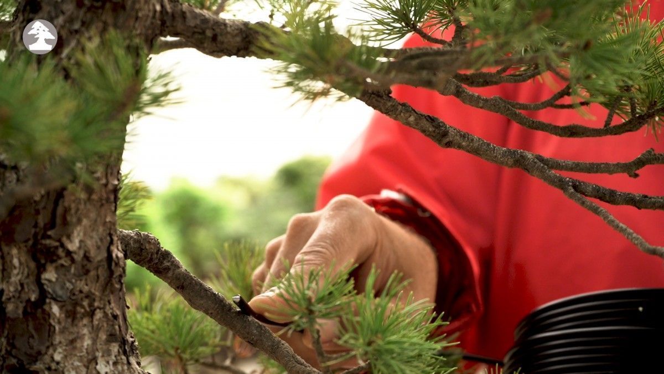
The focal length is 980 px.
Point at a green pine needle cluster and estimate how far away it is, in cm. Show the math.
Position in the image: (367, 319)
Opposite edges: (282, 281), (452, 367)
Size in pixels = √((452 - 282)² + (367 - 281)²) = 191 px
Actual size ≈ 12.5 cm
Depth = focal length · actual size / size in pixels = 980 · 12.5 / 191 = 64.1 cm
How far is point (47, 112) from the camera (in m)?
0.52
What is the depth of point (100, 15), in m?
0.61
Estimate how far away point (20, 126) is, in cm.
51.6
